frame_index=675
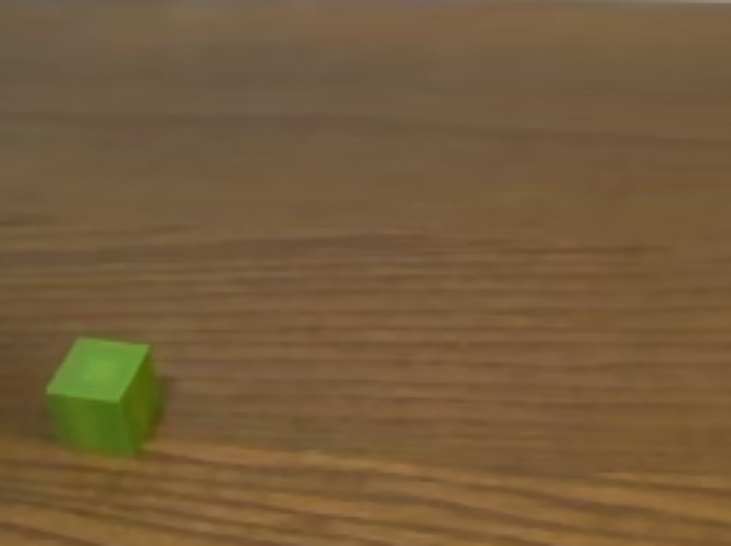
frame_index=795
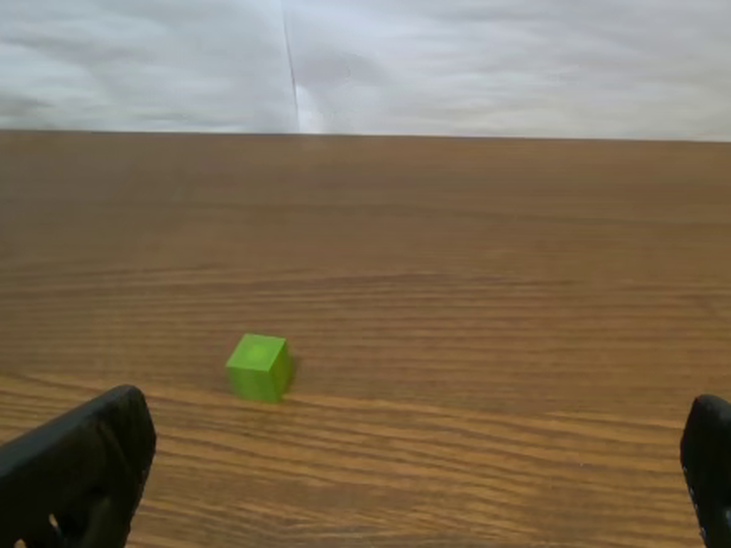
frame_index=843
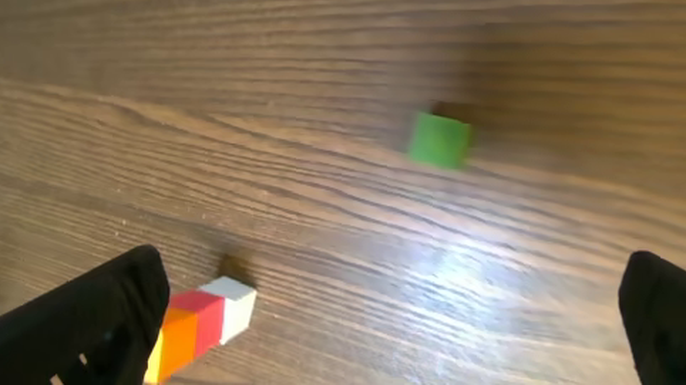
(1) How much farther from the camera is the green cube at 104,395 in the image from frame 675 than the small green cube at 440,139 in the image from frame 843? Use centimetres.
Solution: 6.8
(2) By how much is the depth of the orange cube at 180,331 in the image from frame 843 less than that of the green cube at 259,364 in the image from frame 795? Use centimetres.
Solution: 8.1
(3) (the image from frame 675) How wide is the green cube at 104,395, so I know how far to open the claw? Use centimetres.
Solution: 3.7
